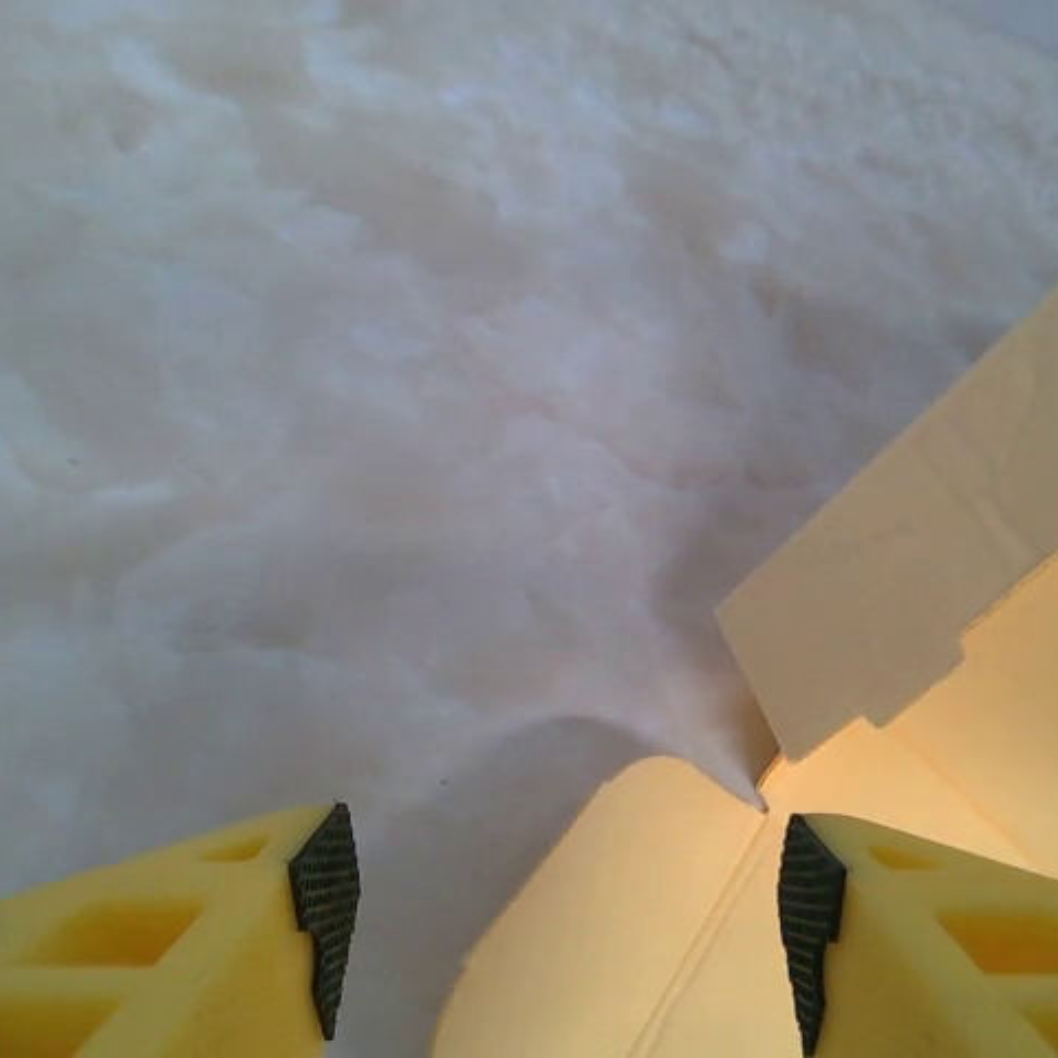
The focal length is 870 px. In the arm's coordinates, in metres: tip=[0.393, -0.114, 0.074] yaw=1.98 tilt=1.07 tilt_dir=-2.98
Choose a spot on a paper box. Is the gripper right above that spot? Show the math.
Paper box: pixel (1041, 523)
Going straight down, the gripper lands at: (414, 930)
Offset right in the image ≈ 0.071 m
Offset up in the image ≈ 0.051 m
Image right, in the arm's axes = (cos(yaw), sin(yaw)) = (cos(1.98), sin(1.98)) = (-0.398, 0.917)
Image up, in the arm's axes = (-sin(yaw), cos(yaw)) = (-0.917, -0.398)
Move = offset right * image right + offset up * image up = 0.071 * (-0.398, 0.917) + 0.051 * (-0.917, -0.398) = (-0.075, 0.045) m
Goal = tip + move = (0.393, -0.114) + (-0.075, 0.045) = (0.318, -0.069) m
Distance to move = sqrt((-0.075)^2 + 0.045^2) = 0.087 m
Lined up (within 0.02 m)? 0.087 >= 0.02, so no
